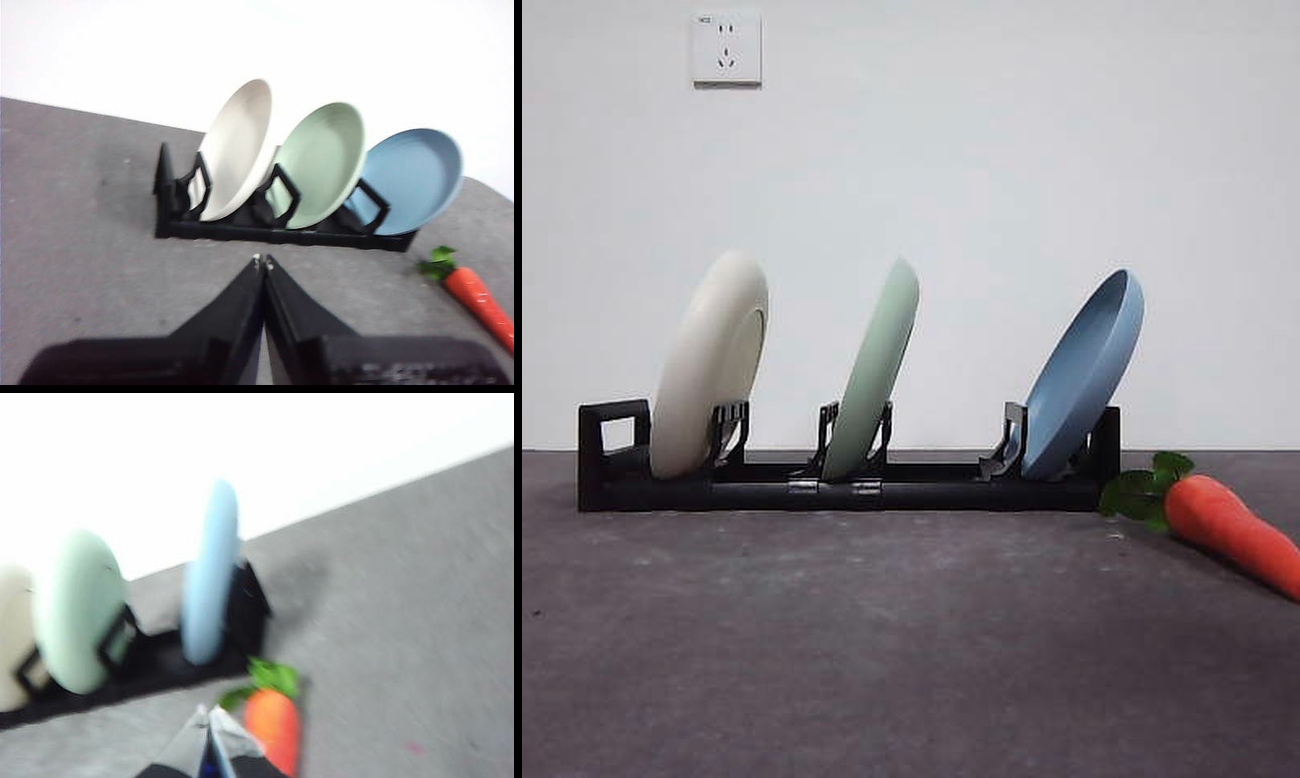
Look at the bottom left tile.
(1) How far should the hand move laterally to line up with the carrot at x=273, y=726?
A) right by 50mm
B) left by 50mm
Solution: A) right by 50mm
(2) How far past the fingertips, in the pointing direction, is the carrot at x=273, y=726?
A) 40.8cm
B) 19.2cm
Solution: B) 19.2cm
